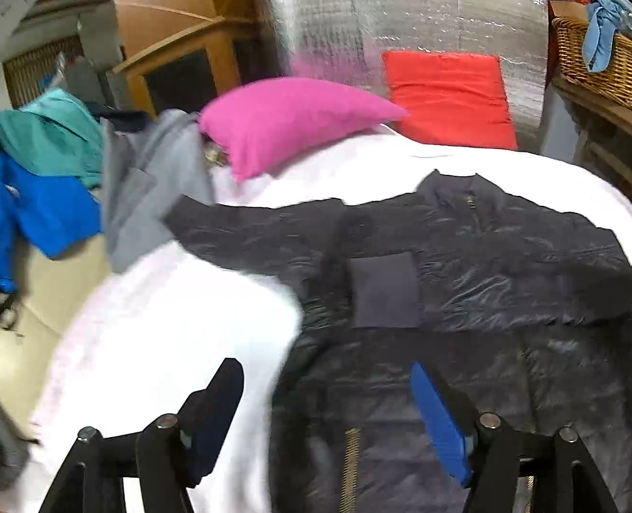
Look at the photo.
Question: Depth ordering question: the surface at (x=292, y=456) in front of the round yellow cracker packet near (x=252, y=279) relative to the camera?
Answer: not in frame

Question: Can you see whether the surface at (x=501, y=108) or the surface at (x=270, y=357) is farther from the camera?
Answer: the surface at (x=501, y=108)

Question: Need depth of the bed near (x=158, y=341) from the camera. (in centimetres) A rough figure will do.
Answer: 34 cm

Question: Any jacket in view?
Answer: yes

